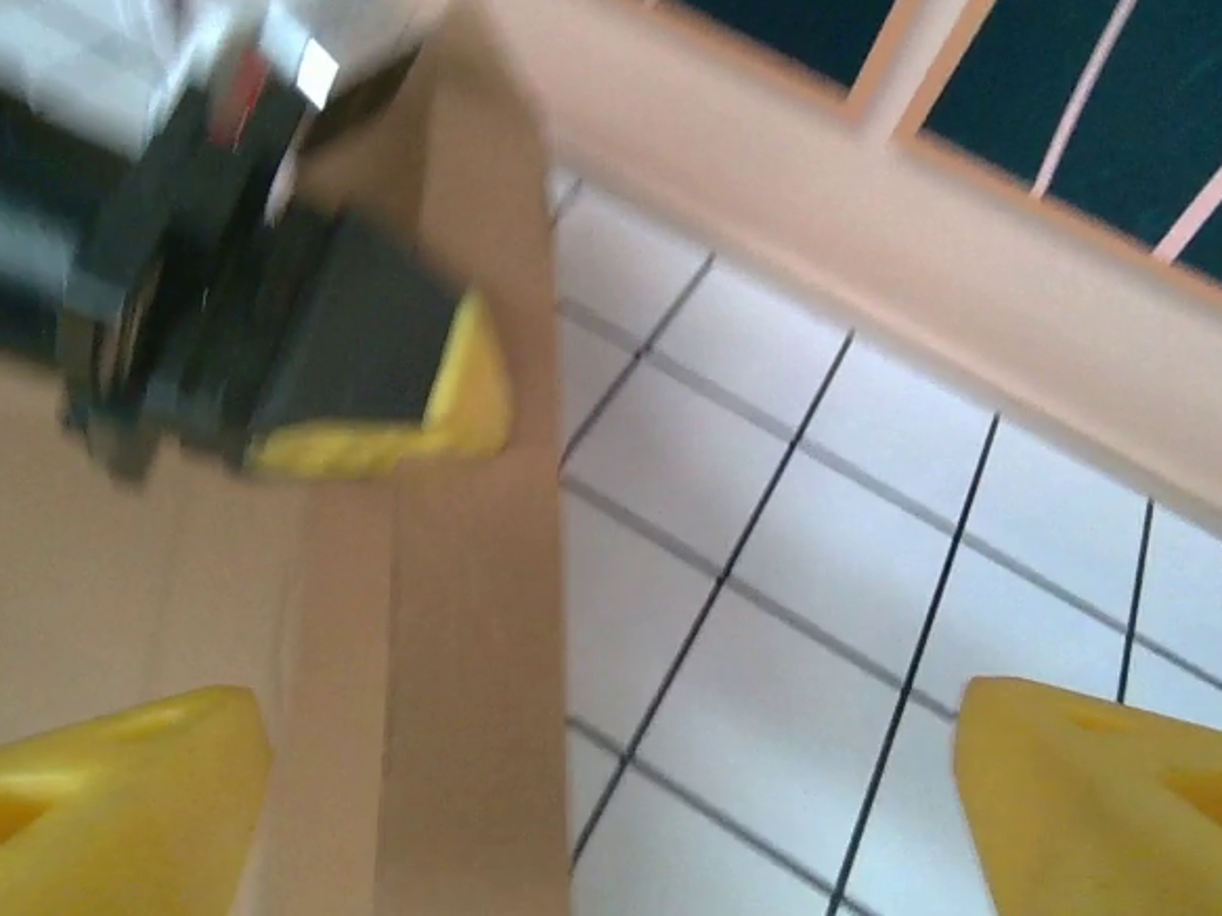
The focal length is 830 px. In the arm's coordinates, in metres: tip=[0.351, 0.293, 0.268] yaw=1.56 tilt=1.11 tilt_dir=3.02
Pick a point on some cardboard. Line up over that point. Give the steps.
Cardboard: pixel (388, 613)
Where the gripper would land: (504, 863)
Gap right in the picture ≈ -0.030 m
Gap up in the picture ≈ 0.047 m
Picture right, in the arm's axes = (cos(yaw), sin(yaw)) = (cos(1.56), sin(1.56)) = (0.011, 1.000)
Picture up, in the arm's axes = (-sin(yaw), cos(yaw)) = (-1.000, 0.011)
Move = gap right × picture right + gap up × picture up = -0.030 × (0.011, 1.000) + 0.047 × (-1.000, 0.011) = (-0.047, -0.029) m
New position = tip + move = (0.351, 0.293) + (-0.047, -0.029) = (0.304, 0.264) m
Length of the move = √((-0.047)² + (-0.029)²) = 0.055 m
Lined up before moving (within 0.02 m)? 0.055 ≥ 0.02, so no
